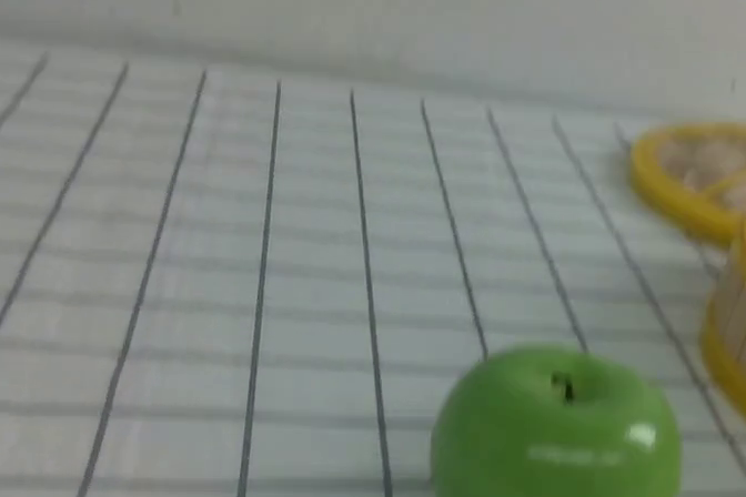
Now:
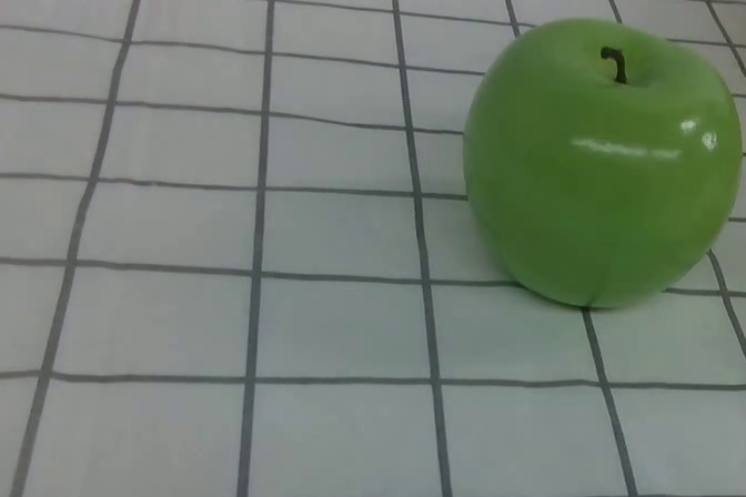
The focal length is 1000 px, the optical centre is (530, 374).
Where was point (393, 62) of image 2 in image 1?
[368, 366]
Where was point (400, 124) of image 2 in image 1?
[373, 423]
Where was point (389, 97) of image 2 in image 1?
[363, 397]
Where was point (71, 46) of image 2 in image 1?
[75, 360]
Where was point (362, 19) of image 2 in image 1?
[341, 328]
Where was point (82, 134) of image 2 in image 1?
[78, 441]
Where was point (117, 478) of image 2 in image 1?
out of view
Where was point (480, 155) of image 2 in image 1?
[443, 452]
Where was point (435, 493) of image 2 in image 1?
out of view
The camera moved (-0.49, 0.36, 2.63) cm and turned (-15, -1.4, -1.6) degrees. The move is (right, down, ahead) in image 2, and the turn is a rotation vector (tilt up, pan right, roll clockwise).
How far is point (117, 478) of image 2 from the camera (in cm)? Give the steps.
Match in image 1: out of view, so can't triangulate
Estimated depth ≈ 23.6 cm
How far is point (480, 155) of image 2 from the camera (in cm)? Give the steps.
Match in image 1: (443, 452)
Lens distortion: small
Corrected for the turn = (443, 452) rotated by (15, 1.4, 1.6) degrees = (468, 186)
Parallax in y = 186 - 155 = 31 px
Pixels from centre = 186 - 374 = -188 px
Depth = (focal length * move down - pixels from centre * move ahead) / parallax = (1000 * 0.36 - (-188) * 2.63) / 31 = (360 - (-494.44)) / 31 = 854.44 / 31 = 27.6 cm
